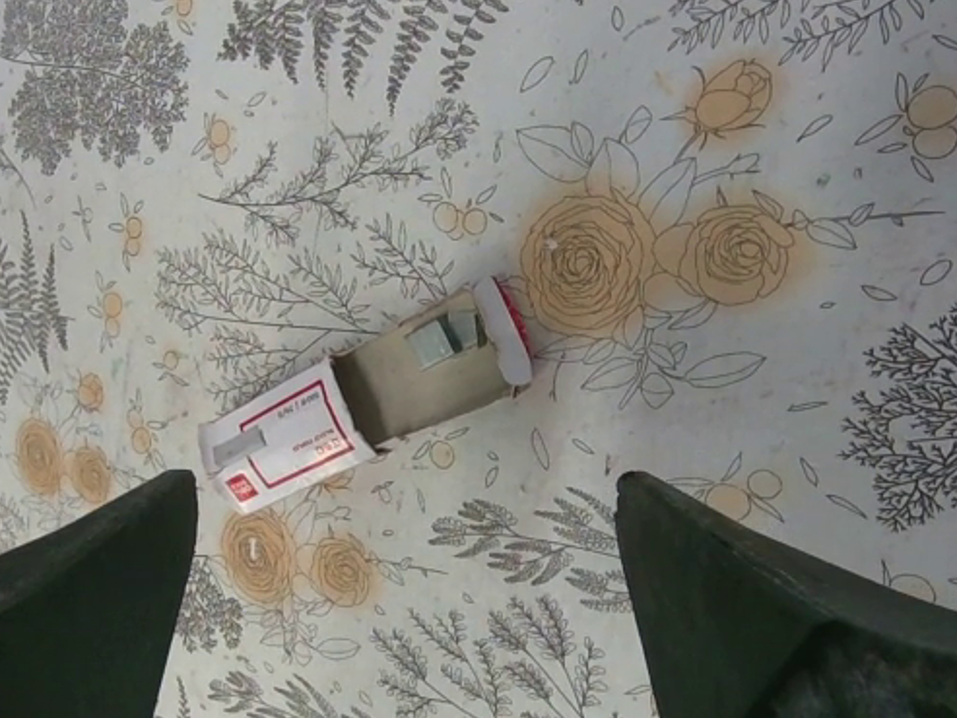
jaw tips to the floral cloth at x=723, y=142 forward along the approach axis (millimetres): 95
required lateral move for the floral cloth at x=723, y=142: right
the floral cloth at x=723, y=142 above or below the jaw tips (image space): above
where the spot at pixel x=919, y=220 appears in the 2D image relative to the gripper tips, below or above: above
